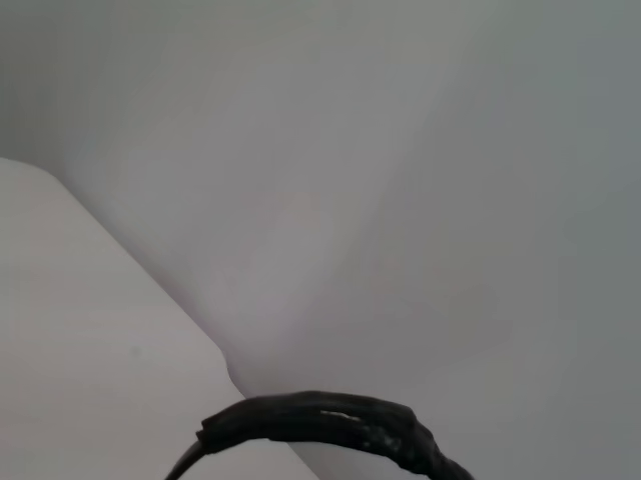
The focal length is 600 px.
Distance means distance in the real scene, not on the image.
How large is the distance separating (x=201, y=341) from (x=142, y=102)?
30.3cm

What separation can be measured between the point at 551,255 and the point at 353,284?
0.162 meters

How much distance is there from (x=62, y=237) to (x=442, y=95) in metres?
0.397

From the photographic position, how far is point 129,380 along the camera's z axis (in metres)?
0.447

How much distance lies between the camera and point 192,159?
64.2 cm

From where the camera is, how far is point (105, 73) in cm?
74.8

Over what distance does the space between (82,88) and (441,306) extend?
0.557m

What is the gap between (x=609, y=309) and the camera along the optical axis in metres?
0.397

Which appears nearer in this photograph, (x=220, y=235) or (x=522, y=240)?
(x=522, y=240)

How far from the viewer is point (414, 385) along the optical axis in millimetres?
469

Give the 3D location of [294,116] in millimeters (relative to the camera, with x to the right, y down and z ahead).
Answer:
(-30, -117, 568)

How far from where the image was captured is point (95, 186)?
0.734 meters

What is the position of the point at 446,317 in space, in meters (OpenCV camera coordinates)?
(0.090, 0.058, 0.460)

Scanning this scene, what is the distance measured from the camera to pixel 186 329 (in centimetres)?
56.8

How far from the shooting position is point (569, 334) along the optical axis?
0.410 m

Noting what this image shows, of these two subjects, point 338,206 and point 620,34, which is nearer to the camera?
point 620,34

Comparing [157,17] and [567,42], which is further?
[157,17]

